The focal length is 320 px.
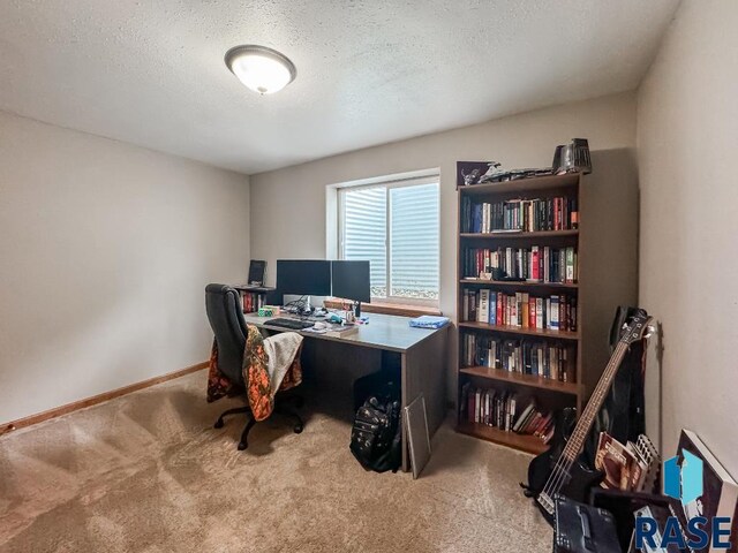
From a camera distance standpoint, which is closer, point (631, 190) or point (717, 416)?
point (717, 416)

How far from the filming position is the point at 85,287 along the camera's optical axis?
8.92 ft

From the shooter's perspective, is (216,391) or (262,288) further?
(262,288)

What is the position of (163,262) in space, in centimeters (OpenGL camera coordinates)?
(-210, 15, -325)

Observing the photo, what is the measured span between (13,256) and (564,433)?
3872 millimetres

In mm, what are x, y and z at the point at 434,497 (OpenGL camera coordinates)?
(341, -1155, -1669)

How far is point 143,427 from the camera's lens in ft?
7.77

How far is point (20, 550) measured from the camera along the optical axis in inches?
53.8

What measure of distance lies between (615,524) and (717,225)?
3.47 ft

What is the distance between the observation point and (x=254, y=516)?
154 cm

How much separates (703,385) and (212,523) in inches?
82.4

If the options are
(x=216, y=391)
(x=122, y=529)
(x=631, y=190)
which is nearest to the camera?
(x=122, y=529)

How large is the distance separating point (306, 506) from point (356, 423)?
516 millimetres

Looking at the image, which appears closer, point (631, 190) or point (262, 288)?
point (631, 190)

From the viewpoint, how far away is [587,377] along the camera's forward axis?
2143 millimetres

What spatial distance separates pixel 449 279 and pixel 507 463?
1.35 meters

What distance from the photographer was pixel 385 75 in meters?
1.86

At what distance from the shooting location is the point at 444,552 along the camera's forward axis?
1.35m

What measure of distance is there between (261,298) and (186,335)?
88cm

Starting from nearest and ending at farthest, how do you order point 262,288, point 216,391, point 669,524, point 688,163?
point 669,524, point 688,163, point 216,391, point 262,288

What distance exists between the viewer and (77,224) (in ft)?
8.71

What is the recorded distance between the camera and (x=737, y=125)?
922 millimetres

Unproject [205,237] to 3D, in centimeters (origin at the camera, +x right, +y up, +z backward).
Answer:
(-185, 44, -361)
